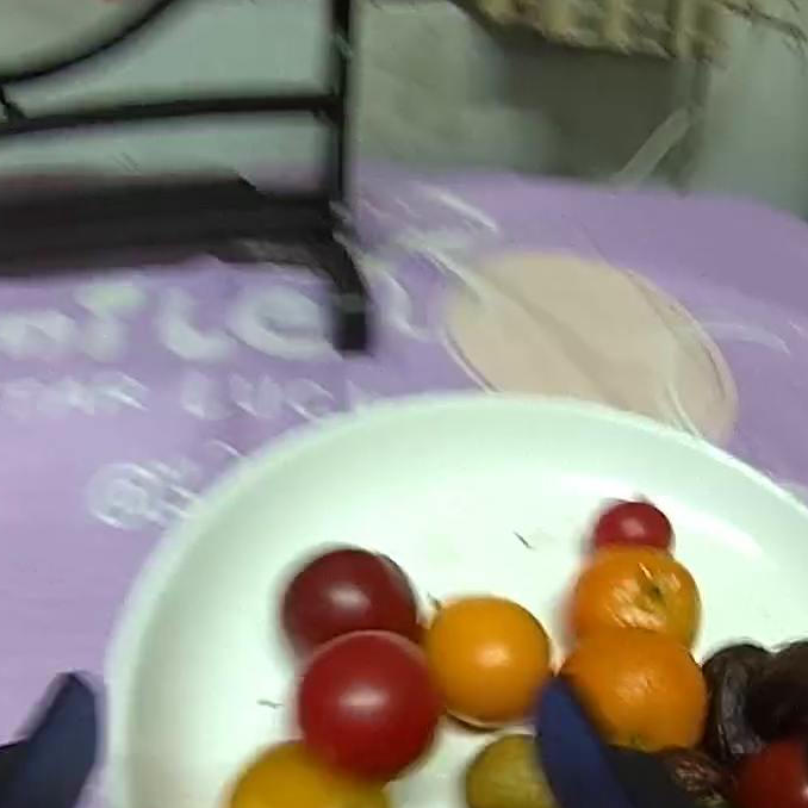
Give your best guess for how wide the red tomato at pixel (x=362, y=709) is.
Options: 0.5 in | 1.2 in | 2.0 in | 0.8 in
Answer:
1.2 in
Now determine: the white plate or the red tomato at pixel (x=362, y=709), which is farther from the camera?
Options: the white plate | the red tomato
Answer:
the white plate
